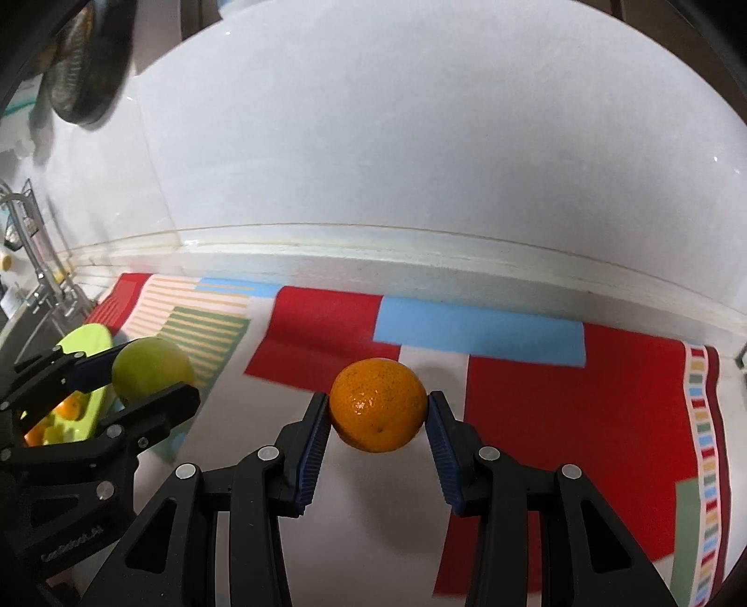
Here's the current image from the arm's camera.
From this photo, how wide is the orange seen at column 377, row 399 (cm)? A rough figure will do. About 4 centimeters, judging by the image.
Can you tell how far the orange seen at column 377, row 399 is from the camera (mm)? About 102 millimeters.
